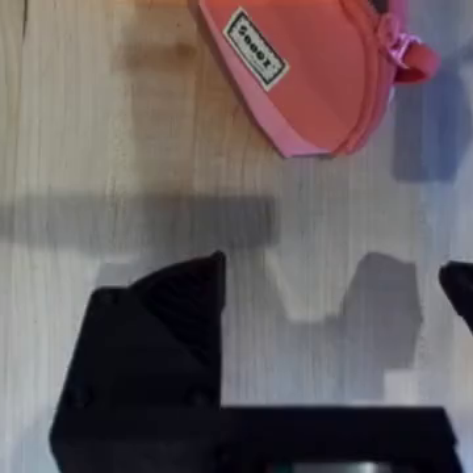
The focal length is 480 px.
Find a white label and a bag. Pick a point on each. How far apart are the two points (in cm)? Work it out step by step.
White label: at (264, 63), depth ≈ 23.7 cm
Bag: at (317, 54), depth ≈ 21.3 cm
Gap across the image ≈ 2.2 cm
Depth gap = 23.7 - 21.3 = 2.4 cm
Total distance = sqrt(gap across the image^2 + depth gap^2) = sqrt(2.2^2 + 2.4^2) = 3.3 cm
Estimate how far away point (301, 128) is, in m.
0.24
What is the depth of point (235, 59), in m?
0.25
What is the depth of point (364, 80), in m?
0.21
